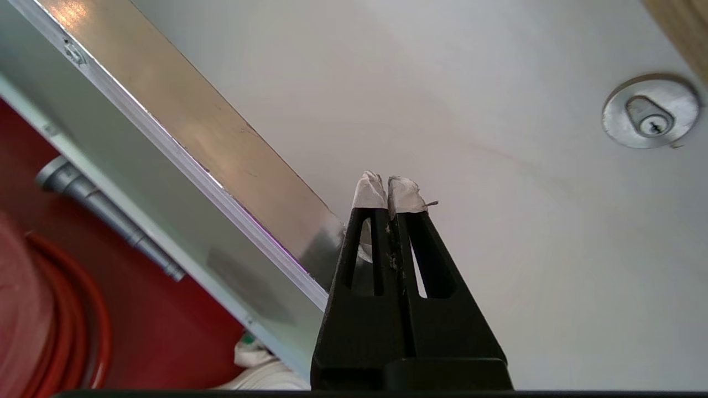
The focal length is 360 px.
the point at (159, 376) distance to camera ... 67.4 cm
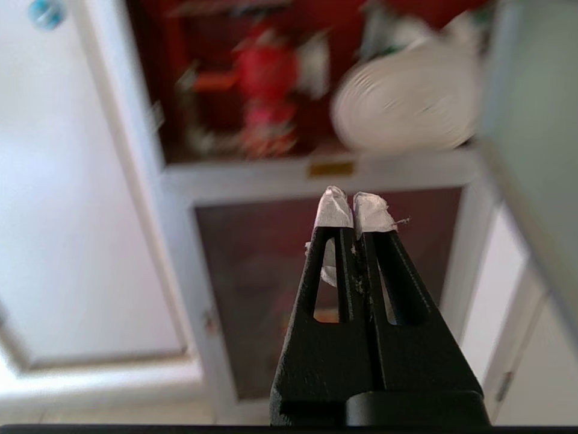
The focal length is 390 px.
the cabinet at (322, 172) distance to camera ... 74.1 cm
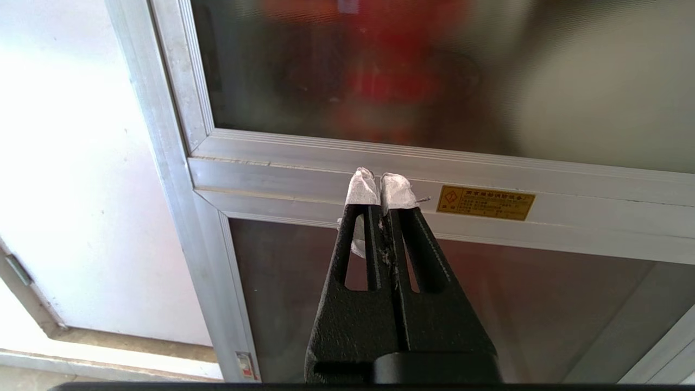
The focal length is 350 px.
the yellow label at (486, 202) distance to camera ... 35.3 cm
